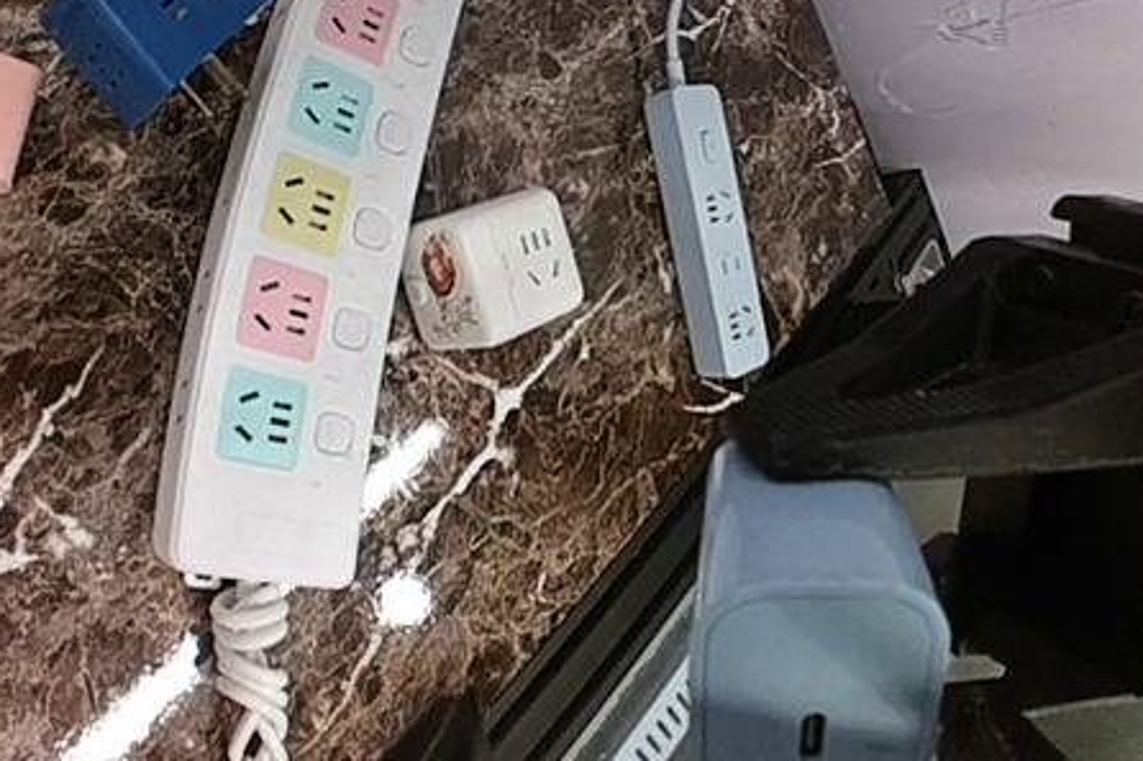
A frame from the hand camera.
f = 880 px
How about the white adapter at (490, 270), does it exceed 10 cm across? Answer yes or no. No
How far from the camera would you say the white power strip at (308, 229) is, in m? 0.316 m
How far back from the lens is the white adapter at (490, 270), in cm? 35.0 cm
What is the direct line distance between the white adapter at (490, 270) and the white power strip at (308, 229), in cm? 7.6 cm
